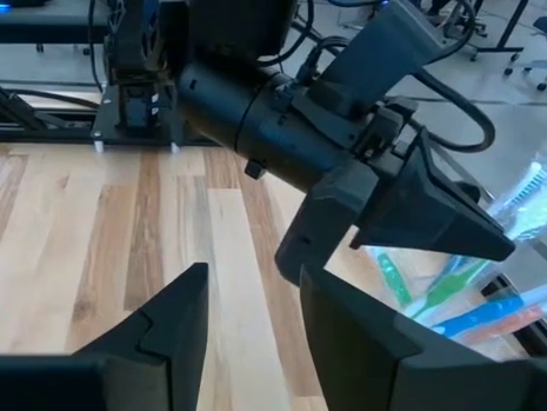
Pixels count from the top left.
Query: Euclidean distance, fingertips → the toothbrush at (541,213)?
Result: 19.2 cm
